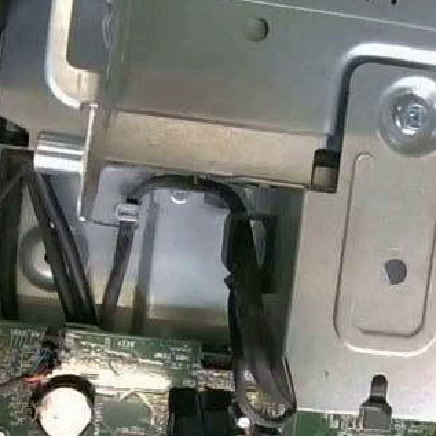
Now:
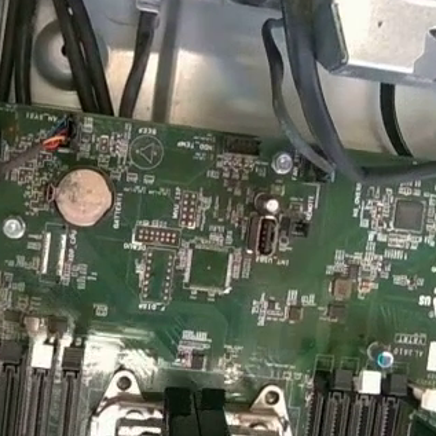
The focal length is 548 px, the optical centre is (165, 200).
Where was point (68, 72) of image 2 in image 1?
[50, 277]
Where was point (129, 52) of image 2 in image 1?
[110, 255]
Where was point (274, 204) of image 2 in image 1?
[245, 421]
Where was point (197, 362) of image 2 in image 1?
out of view
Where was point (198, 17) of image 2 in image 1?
[176, 220]
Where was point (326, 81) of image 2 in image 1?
hidden
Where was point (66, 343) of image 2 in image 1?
out of view
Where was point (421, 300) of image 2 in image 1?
out of view
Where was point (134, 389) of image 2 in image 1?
out of view
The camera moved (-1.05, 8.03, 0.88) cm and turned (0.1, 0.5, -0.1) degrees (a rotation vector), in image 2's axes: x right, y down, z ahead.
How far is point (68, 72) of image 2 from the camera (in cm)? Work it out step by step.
Same point in image 1: (50, 277)
Lens distortion: small
Corrected for the turn = (50, 277) rotated by (-0.1, -0.5, 0.1) degrees = (45, 278)
Disparity in y = 278 - 72 = 206 px
Pixels from centre = 278 - 200 = 78 px
Depth = (focal length * move down - pixels from centre * move ahead) / disparity = (548 * 8.03 - 78 * 0.88) / 206 = (4400.44 - 68.64) / 206 = 4331.8 / 206 = 21.0 cm
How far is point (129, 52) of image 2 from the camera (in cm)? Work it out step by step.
Same point in image 1: (110, 255)
Lens distortion: small
Corrected for the turn = (110, 255) rotated by (-0.1, -0.5, 0.1) degrees = (105, 256)
Disparity in y = 256 - 52 = 204 px
Pixels from centre = 256 - 200 = 56 px
Depth = (focal length * move down - pixels from centre * move ahead) / disparity = (548 * 8.03 - 56 * 0.88) / 204 = (4400.44 - 49.28) / 204 = 4351.16 / 204 = 21.3 cm
